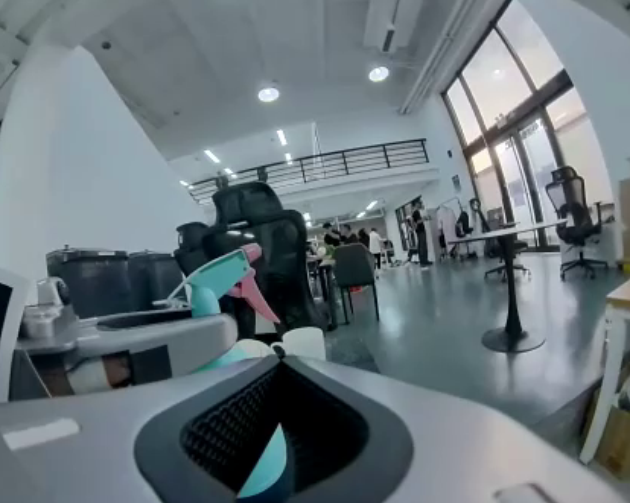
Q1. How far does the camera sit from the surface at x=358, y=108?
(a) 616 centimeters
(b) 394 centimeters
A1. a

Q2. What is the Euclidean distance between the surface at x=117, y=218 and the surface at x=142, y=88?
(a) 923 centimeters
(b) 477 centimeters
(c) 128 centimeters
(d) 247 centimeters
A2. b

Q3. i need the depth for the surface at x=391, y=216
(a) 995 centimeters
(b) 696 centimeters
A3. b

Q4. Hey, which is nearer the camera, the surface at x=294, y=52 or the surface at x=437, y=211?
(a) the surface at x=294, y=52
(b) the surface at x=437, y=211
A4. a

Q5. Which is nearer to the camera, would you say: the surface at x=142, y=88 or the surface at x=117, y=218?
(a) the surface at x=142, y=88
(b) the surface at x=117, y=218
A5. b

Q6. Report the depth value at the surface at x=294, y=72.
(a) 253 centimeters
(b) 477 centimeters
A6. b

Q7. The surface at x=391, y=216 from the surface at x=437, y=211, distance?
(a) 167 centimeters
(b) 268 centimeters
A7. a

